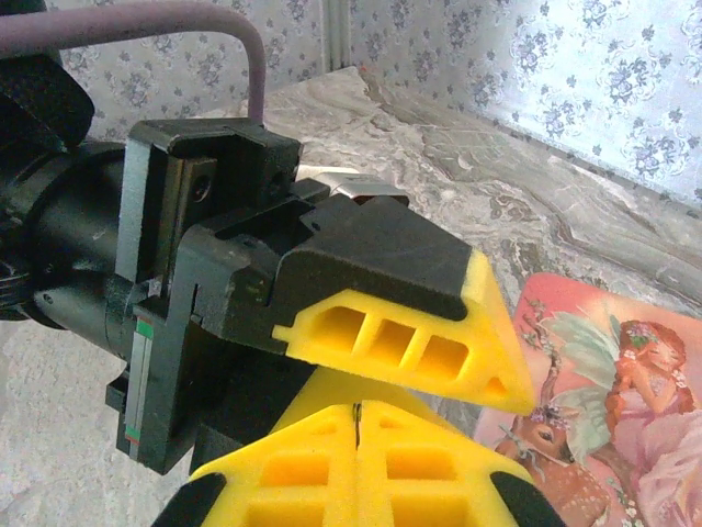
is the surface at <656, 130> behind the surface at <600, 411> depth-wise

yes

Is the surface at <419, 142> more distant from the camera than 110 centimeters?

no

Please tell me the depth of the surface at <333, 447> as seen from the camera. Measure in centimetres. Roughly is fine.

7 centimeters

